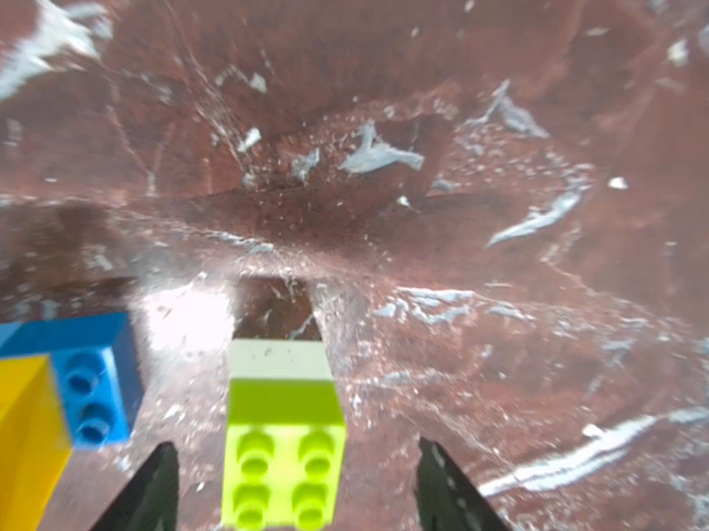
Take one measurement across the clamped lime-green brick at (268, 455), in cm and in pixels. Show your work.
True size ≈ 3.1 cm
Edges: (226, 453), (341, 459)
Size in the image = √((341 − 226)² + (459 − 453)²) = 115 px
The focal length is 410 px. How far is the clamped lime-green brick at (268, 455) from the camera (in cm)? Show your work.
Depth = focal length × true size ÷ size in the image = 410 × 3.1 ÷ 115 = 11.1 cm
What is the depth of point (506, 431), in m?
0.17
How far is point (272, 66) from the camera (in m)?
0.12
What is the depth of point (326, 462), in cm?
11.0
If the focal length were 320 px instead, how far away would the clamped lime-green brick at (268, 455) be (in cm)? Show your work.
Depth = focal length × true size ÷ size in the image = 320 × 3.1 ÷ 115 = 8.6 cm
